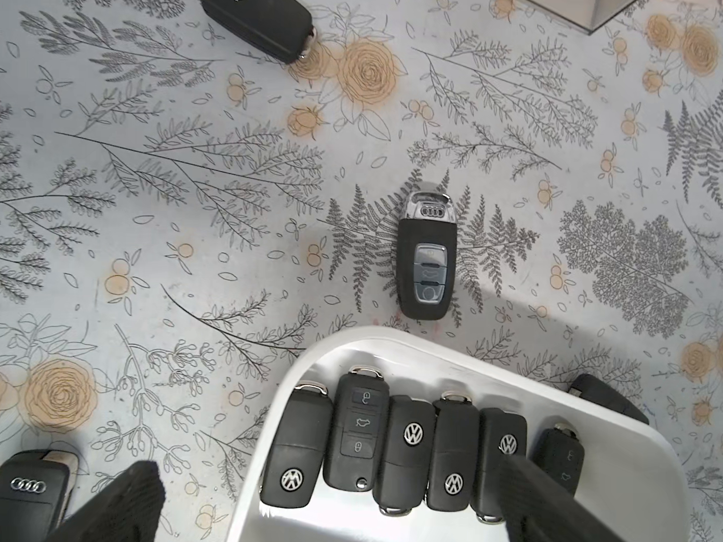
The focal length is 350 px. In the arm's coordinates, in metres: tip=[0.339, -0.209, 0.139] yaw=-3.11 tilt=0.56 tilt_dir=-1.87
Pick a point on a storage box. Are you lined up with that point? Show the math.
Storage box: at (412, 344)
Where the gripper would land: (282, 371)
Error right in the picture ≈ 0.056 m
Error up in the picture ≈ 0.022 m
Picture right, in the arm's axes = (cos(yaw), sin(yaw)) = (cos(-3.11), sin(-3.11)) = (-1.000, -0.032)
Picture up, in the arm's axes = (-sin(yaw), cos(yaw)) = (0.032, -1.000)
Move = error right × picture right + error up × picture up = 0.056 × (-1.000, -0.032) + 0.022 × (0.032, -1.000) = (-0.055, -0.024) m
New position = tip + move = (0.339, -0.209) + (-0.055, -0.024) = (0.284, -0.233) m
Length of the move = √((-0.055)² + (-0.024)²) = 0.060 m
Lined up (within 0.02 m)? 0.060 ≥ 0.02, so no
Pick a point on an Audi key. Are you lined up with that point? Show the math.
Audi key: at (427, 263)
Where the gripper would land: (282, 371)
Error right in the picture ≈ 0.091 m
Error up in the picture ≈ 0.063 m
Picture right, in the arm's axes = (cos(yaw), sin(yaw)) = (cos(-3.11), sin(-3.11)) = (-1.000, -0.032)
Picture up, in the arm's axes = (-sin(yaw), cos(yaw)) = (0.032, -1.000)
Move = error right × picture right + error up × picture up = 0.091 × (-1.000, -0.032) + 0.063 × (0.032, -1.000) = (-0.089, -0.066) m
New position = tip + move = (0.339, -0.209) + (-0.089, -0.066) = (0.250, -0.275) m
Length of the move = √((-0.089)² + (-0.066)²) = 0.111 m
Lined up (within 0.02 m)? 0.111 ≥ 0.02, so no
